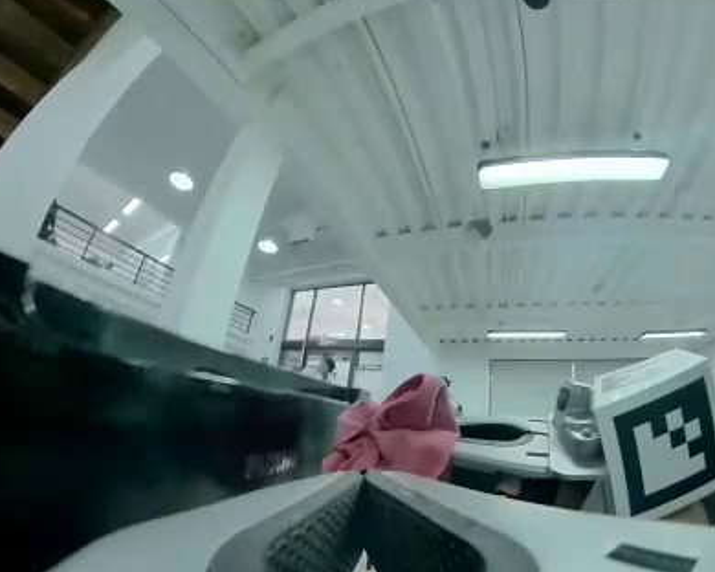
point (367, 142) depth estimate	1.97 metres
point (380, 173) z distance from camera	2.22 metres
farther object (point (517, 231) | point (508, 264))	Point (508, 264)
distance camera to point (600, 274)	2.75 metres
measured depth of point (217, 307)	1.13 metres
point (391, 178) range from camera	2.26 metres
